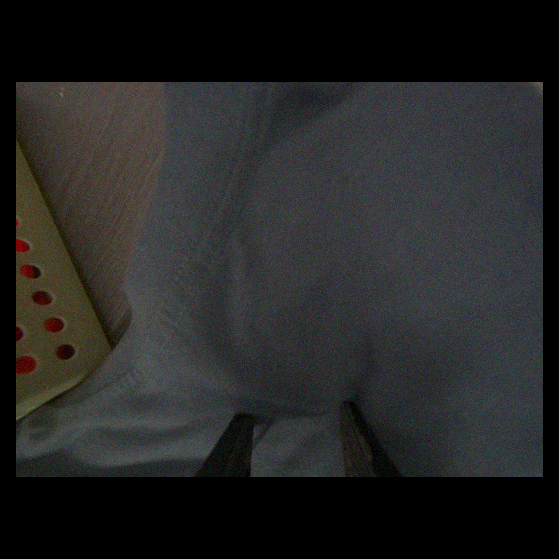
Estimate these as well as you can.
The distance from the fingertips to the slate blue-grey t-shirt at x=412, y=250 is 2.9 inches.
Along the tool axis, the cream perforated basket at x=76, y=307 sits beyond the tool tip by 1.9 inches.
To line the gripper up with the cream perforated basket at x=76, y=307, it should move 4.9 inches to the left and 0.7 inches up.
